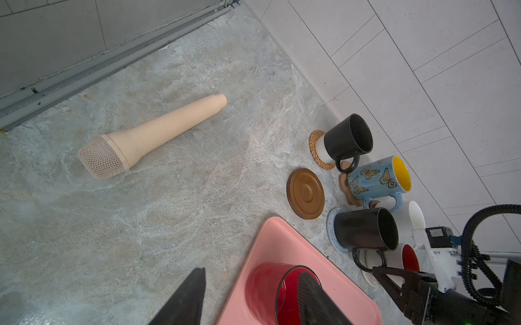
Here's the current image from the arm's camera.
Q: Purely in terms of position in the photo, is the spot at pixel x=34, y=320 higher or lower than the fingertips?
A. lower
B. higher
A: A. lower
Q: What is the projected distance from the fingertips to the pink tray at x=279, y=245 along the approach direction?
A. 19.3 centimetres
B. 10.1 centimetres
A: A. 19.3 centimetres
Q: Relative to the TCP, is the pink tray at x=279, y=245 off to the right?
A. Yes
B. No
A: A. Yes
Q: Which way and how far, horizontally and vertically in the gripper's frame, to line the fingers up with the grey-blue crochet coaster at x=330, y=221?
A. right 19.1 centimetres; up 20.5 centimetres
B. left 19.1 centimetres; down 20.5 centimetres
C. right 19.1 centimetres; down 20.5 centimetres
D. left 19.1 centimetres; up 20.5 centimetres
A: C. right 19.1 centimetres; down 20.5 centimetres
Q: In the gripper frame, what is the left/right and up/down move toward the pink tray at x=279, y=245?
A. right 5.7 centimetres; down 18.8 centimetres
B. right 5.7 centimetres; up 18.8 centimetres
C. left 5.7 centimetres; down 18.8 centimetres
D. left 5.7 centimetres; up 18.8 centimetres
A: A. right 5.7 centimetres; down 18.8 centimetres
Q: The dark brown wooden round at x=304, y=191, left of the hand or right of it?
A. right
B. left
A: A. right
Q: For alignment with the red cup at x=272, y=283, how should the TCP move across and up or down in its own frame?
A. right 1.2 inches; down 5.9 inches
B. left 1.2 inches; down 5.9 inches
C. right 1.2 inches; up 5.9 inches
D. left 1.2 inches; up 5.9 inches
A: A. right 1.2 inches; down 5.9 inches
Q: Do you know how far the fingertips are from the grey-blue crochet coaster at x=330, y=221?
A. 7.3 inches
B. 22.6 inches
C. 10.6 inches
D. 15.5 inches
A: D. 15.5 inches
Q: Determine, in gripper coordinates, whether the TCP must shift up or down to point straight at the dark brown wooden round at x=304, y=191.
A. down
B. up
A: A. down
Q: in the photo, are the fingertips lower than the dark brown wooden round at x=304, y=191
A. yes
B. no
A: A. yes
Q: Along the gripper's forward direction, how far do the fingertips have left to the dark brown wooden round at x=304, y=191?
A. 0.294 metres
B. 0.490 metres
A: A. 0.294 metres
